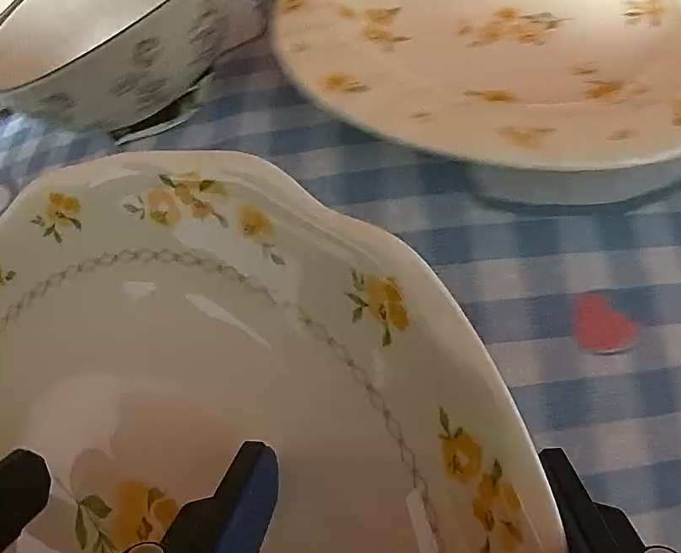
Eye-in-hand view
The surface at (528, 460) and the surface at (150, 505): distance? 10 centimeters
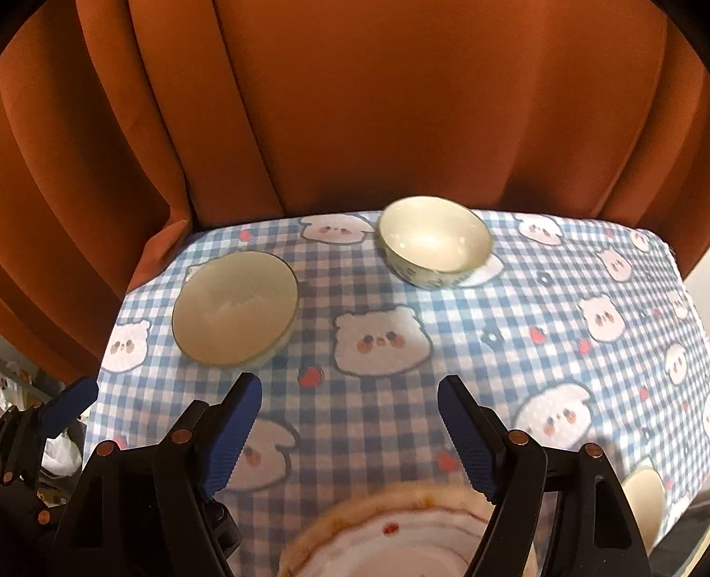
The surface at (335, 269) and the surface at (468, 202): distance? 24 centimeters
